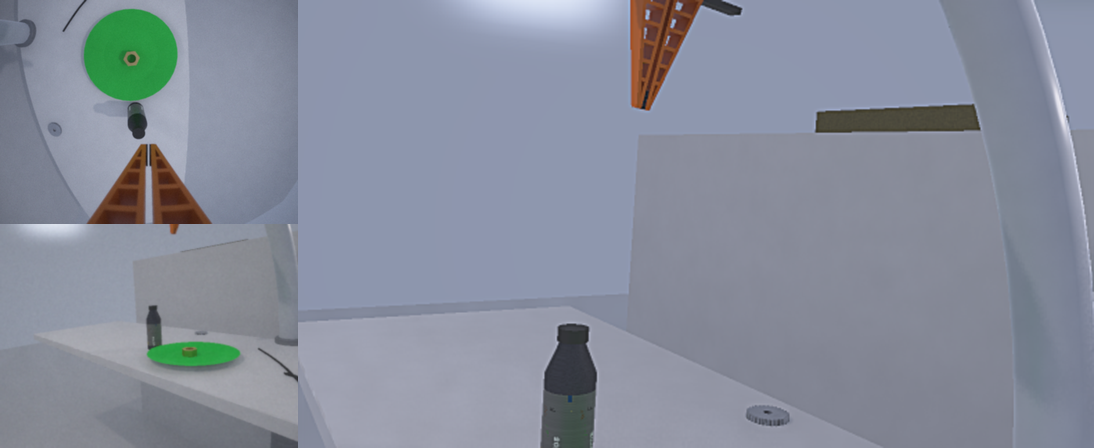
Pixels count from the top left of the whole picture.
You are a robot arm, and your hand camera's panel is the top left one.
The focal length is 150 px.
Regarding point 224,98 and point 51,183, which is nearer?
point 51,183

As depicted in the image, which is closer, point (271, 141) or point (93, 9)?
point (93, 9)

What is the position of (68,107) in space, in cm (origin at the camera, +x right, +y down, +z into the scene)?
(-25.7, -1.4, 44.7)

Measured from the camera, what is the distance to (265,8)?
1.004 m

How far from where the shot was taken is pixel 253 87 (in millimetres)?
1333

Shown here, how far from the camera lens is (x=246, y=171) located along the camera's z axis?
1.864 meters

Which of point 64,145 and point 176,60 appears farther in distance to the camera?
point 64,145

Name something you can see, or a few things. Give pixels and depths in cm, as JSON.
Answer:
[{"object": "gear", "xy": [55, 127], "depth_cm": 45.7}, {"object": "nut", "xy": [134, 62], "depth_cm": 40.1}, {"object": "plate", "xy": [130, 38], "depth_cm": 39.2}, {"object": "bottle", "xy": [136, 120], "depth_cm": 36.7}]

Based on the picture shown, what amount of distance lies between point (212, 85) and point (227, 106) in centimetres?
28.5

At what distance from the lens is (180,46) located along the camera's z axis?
0.421 metres

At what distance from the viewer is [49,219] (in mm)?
514

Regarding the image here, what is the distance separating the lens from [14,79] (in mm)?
465

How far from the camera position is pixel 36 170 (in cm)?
54.6

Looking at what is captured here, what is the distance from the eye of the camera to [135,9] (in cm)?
34.9

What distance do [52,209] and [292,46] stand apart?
2694mm

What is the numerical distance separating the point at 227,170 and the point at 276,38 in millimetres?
1727

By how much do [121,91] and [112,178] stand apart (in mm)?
370

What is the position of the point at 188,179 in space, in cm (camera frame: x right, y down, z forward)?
(48.0, 81.2, 169.9)
